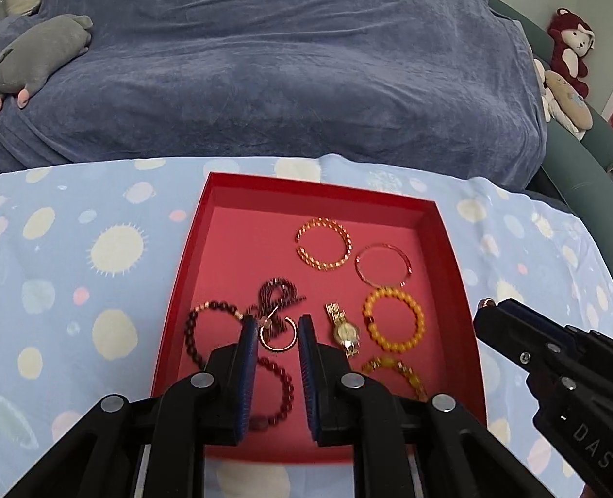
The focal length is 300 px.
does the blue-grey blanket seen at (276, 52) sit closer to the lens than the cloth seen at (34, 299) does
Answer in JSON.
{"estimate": false}
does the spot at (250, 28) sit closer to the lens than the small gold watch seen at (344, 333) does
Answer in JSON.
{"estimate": false}
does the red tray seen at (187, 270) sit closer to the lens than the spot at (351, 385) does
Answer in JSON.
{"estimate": false}
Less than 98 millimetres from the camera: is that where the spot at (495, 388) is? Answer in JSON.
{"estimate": false}
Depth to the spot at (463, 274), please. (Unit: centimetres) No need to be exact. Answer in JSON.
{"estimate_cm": 32}
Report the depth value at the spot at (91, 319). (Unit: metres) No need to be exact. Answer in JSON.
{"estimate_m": 0.21}
